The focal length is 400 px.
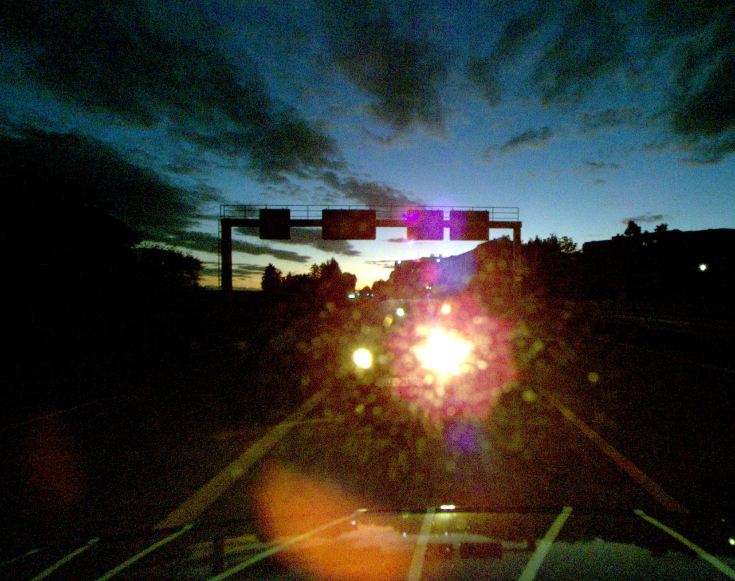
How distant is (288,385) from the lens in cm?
819

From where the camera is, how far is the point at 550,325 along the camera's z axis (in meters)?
17.8

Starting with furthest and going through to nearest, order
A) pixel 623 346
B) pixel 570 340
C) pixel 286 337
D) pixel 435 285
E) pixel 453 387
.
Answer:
1. pixel 435 285
2. pixel 286 337
3. pixel 570 340
4. pixel 623 346
5. pixel 453 387

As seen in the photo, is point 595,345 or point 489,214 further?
point 489,214

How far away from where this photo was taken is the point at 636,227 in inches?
2196

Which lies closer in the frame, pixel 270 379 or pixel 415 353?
pixel 415 353

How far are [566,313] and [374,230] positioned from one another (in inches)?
691

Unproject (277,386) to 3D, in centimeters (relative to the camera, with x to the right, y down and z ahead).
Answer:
(-171, 188, 818)

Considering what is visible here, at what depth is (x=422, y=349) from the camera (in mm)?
5728

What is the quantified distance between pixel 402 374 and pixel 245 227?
28645 millimetres

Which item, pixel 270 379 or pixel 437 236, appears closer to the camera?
pixel 270 379

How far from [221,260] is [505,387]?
2820cm

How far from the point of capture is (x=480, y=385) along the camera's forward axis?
714 centimetres

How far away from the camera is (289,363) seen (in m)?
11.0

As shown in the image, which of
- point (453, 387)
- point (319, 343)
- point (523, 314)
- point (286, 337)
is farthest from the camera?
point (523, 314)

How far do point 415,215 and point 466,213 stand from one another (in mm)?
3895

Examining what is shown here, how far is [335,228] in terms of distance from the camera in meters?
31.3

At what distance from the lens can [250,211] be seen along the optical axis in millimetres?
31154

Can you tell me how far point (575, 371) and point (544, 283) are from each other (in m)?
51.3

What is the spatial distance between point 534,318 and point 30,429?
69.3ft

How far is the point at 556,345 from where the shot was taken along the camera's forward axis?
37.7 ft

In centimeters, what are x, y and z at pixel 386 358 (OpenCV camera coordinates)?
(26, 93, 553)

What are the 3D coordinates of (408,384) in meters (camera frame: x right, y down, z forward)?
(0.56, 1.25, 5.34)
